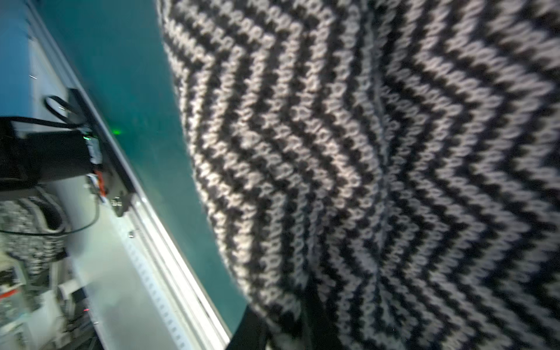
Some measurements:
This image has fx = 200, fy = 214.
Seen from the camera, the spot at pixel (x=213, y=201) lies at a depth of 7.3 cm.
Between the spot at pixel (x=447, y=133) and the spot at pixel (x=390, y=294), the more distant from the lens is the spot at pixel (x=390, y=294).
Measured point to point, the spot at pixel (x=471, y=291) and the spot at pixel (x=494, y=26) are 9.6 cm apart.
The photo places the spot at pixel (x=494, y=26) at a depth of 6.4 cm.
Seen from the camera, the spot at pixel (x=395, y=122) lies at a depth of 8.9 cm.
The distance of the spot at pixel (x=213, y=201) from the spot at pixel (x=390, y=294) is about 10.0 cm.
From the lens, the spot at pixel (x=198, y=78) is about 6.9 cm away.
